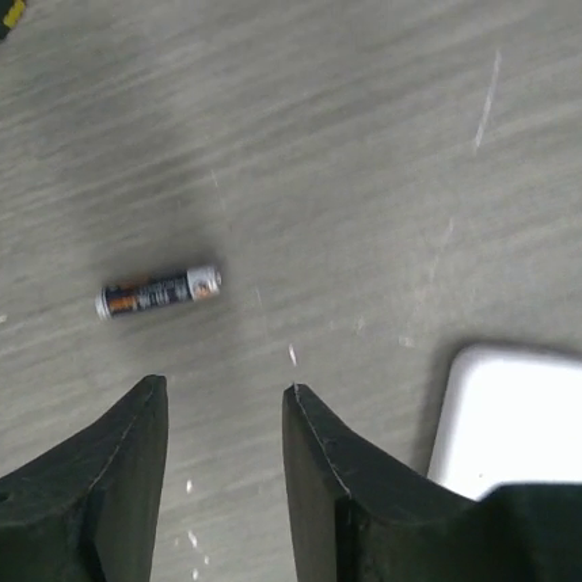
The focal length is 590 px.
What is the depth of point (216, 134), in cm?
19.1
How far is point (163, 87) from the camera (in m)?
0.189
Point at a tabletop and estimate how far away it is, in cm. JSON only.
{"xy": [537, 163], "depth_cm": 18.9}
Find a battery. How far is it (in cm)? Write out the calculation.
Pixel: (158, 291)
Endpoints: (96, 304), (222, 278)
Apparent size = sqrt((222 - 96)**2 + (304 - 278)**2) = 129 px
True size ~ 4.3 cm
Distance from the camera = focal length * true size / apparent size = 590 * 4.3 / 129 = 19.7 cm
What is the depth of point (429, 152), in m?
0.189
